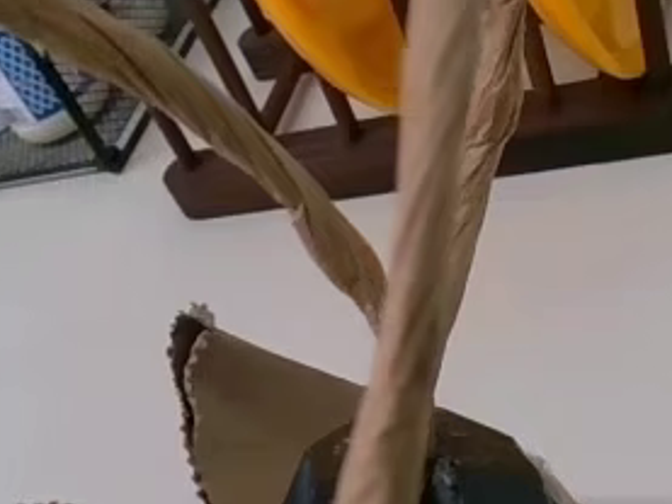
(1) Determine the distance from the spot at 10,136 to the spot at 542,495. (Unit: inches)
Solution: ~20.3 in
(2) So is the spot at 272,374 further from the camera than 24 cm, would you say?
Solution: No
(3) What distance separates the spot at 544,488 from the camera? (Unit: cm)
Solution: Around 7.2 cm.
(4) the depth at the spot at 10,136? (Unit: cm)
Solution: It's 54.0 cm away.
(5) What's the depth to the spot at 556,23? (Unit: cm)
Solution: 29.3 cm.
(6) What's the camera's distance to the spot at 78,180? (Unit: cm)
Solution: 47.8 cm, roughly.
